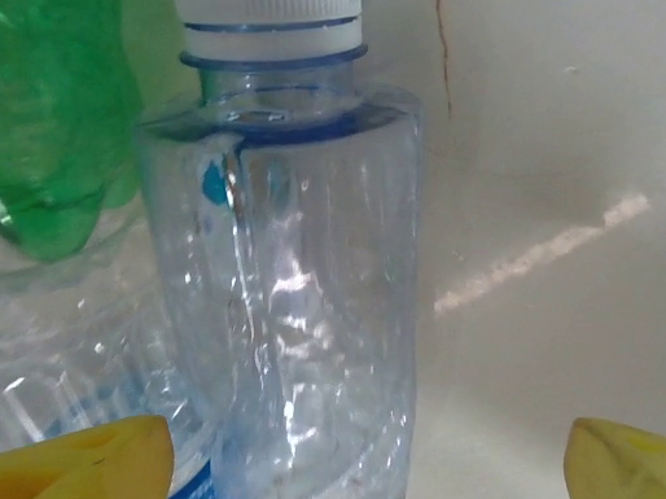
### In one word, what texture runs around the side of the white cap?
Ridged

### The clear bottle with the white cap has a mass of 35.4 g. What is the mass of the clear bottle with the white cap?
The clear bottle with the white cap has a mass of 35.4 g.

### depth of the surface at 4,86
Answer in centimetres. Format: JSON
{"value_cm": 9.0}

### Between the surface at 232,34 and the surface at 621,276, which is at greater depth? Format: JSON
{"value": "surface at 621,276"}

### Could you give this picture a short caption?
Clear and green plastic bottles lie on a pale surface between yellow gripper fingertips.

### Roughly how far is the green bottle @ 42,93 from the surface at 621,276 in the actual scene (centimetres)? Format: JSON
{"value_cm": 13.3}

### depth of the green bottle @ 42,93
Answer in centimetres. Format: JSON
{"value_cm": 9.4}

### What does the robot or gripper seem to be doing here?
It seems to be reaching toward some plastic bottles, perhaps to pick one up.

